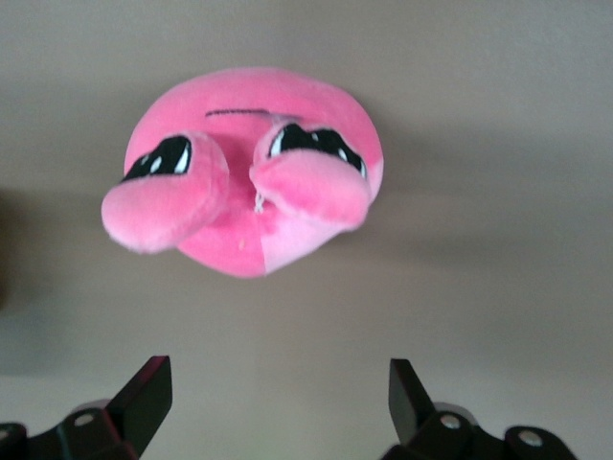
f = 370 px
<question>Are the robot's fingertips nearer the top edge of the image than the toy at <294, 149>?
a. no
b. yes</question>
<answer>a. no</answer>
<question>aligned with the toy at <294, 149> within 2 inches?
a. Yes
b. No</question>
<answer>b. No</answer>
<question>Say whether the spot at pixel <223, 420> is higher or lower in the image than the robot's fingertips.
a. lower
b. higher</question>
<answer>a. lower</answer>
